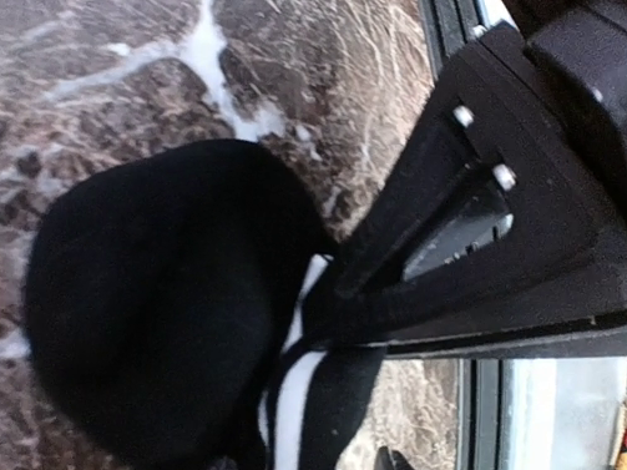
(1) depth of the surface at (23, 403)
Give it in centimeters. Reply in plain English.
Solution: The distance between the lens and the surface at (23, 403) is 6.7 cm.
(2) From the camera, how far is the surface at (91, 370), in centimeters? Reply in plain English.
Solution: The depth of the surface at (91, 370) is 8.0 cm.
(3) Estimate depth: the surface at (550, 378). Give it in centimeters. Reply in plain English.
Solution: The distance from the camera to the surface at (550, 378) comes out to 23.9 cm.
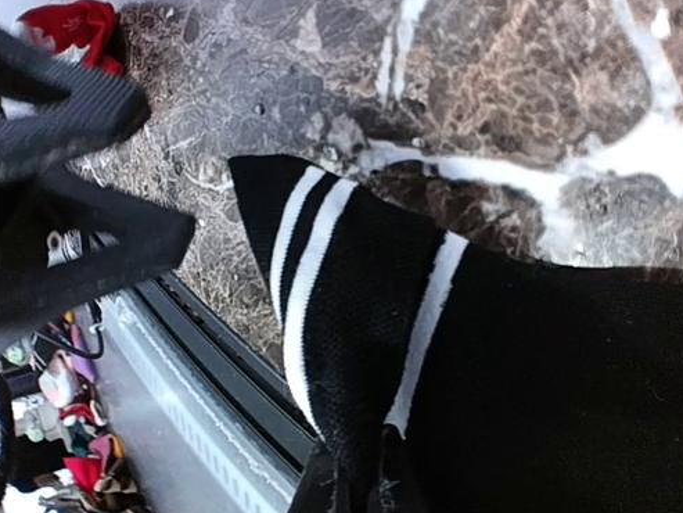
(4) depth of the surface at (437, 179)
Give it in centimeters. Reply in plain English.
Solution: The distance between the lens and the surface at (437, 179) is 11.0 cm.
(5) From the camera, how far is the surface at (421, 508), in centimeters? Reply in plain English.
Solution: The depth of the surface at (421, 508) is 7.7 cm.
(6) Estimate depth: the surface at (187, 229). Give it in centimeters. Reply in plain English.
Solution: The distance from the camera to the surface at (187, 229) comes out to 10.4 cm.
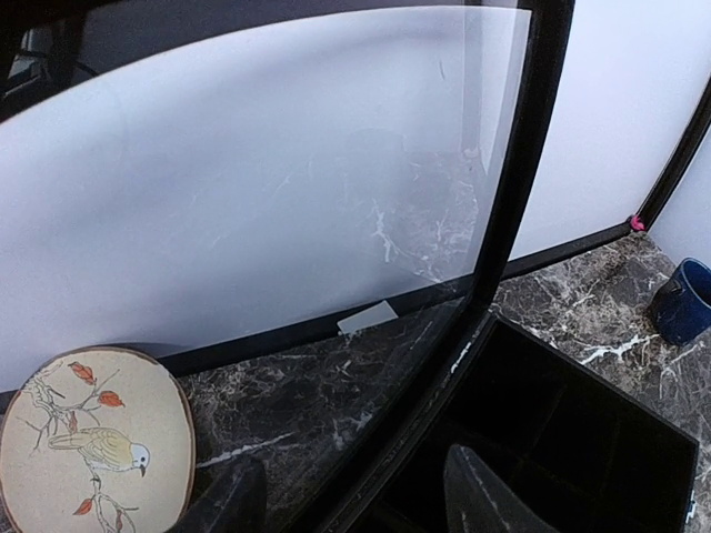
(7) depth of the surface at (462, 341)
Give it in centimeters. Reply in plain English.
Solution: The distance between the lens and the surface at (462, 341) is 27.6 cm.
(8) From the camera, how far is the surface at (522, 244), in centimeters? Reply in plain English.
Solution: The depth of the surface at (522, 244) is 45.5 cm.
(9) Estimate depth: the surface at (37, 406). Give it in centimeters. Reply in plain English.
Solution: The distance from the camera to the surface at (37, 406) comes out to 25.3 cm.
